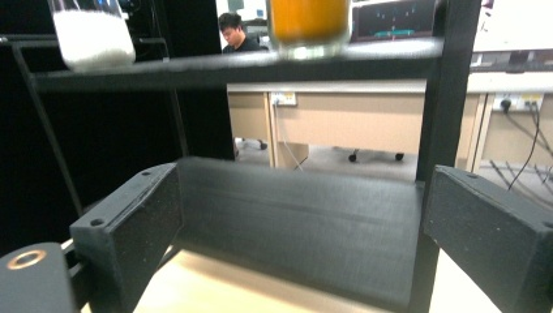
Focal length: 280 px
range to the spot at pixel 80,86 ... 268 mm
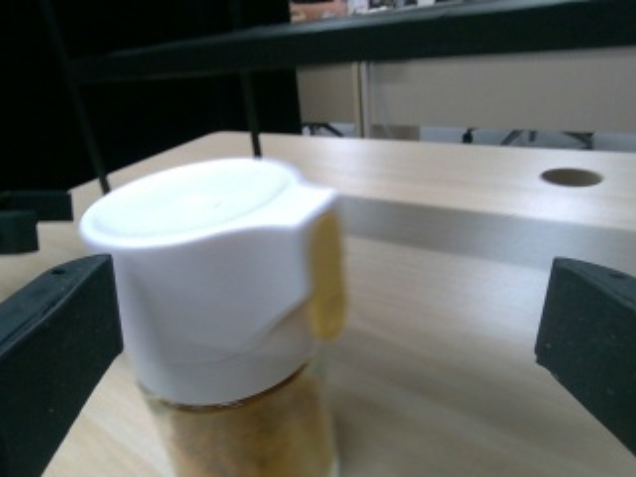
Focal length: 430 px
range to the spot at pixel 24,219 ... 216 mm
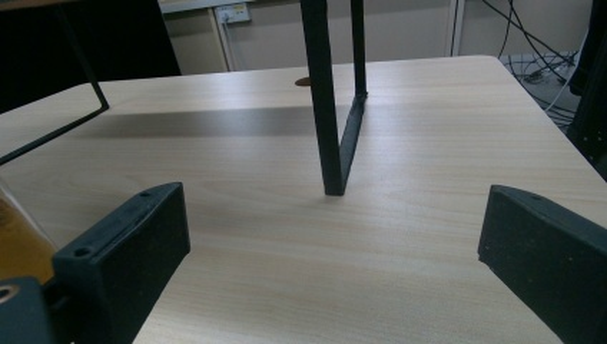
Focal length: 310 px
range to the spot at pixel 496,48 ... 1291 mm
